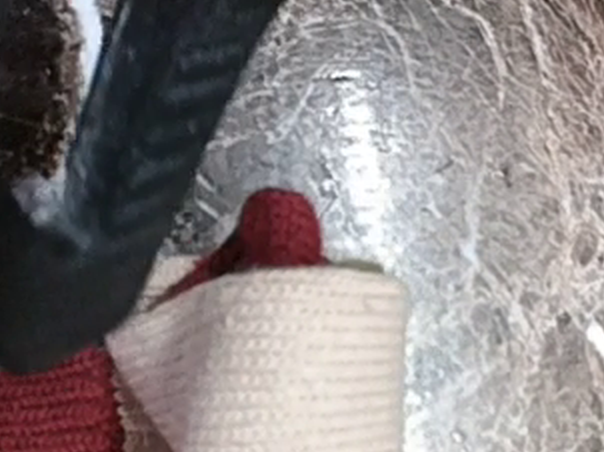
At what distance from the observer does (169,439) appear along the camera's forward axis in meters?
0.085

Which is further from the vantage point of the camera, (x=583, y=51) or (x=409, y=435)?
(x=583, y=51)

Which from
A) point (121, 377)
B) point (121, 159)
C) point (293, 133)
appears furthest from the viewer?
point (293, 133)

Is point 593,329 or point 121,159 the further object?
point 593,329

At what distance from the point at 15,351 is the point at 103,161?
0.020 metres

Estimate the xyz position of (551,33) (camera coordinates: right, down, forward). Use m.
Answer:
(0.051, -0.040, 0.132)

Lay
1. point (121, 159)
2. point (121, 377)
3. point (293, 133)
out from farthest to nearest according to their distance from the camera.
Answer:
point (293, 133) > point (121, 377) > point (121, 159)

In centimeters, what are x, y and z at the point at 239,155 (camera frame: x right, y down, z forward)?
(-1.0, -1.2, 11.2)

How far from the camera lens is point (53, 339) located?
6.2cm

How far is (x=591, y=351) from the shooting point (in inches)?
4.66

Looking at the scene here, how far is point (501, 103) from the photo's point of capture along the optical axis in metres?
0.125

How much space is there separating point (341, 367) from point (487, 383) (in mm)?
49

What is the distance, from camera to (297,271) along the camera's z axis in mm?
75

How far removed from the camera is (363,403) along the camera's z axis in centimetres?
7.5

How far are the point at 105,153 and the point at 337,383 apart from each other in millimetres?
35

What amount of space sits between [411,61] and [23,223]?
86mm

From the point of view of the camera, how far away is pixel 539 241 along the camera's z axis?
121mm

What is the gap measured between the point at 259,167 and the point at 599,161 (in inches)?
2.65

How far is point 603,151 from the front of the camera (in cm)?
12.8

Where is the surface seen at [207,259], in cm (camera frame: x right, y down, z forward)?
(-1.3, 0.4, 9.3)

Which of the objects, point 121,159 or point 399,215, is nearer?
point 121,159

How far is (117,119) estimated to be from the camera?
0.055 meters

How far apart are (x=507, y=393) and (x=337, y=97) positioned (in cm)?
5.9
